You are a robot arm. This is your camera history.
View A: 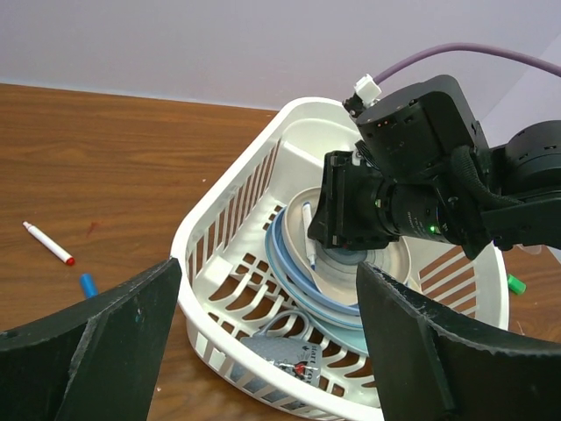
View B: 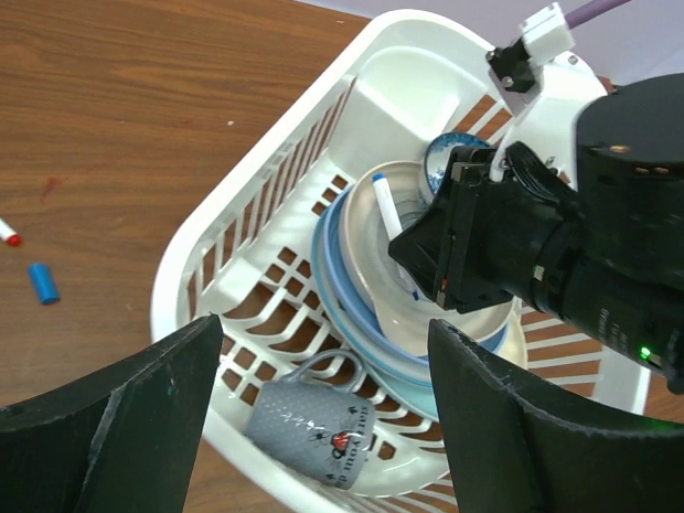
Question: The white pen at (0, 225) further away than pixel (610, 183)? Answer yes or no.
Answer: Yes.

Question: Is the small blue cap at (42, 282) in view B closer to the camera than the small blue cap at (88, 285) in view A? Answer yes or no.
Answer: Yes.

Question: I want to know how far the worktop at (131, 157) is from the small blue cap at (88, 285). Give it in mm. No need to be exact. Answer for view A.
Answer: 226 mm.

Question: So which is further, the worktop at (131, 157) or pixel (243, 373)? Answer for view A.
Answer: The worktop at (131, 157).

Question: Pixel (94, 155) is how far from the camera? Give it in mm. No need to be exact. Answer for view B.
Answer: 389 mm.

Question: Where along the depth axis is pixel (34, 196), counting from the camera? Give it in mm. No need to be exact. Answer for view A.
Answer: 447 mm.

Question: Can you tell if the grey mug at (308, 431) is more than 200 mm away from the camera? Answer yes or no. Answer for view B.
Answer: Yes.

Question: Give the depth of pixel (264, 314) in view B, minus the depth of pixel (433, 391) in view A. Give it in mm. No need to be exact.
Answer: 269 mm.

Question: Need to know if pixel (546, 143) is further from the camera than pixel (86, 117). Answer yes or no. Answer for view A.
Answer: No.

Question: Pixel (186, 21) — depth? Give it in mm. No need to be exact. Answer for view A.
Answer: 556 mm.

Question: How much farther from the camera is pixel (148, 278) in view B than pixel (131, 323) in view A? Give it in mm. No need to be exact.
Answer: 267 mm.

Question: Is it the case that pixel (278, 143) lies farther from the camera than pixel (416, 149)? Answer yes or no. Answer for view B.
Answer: No.

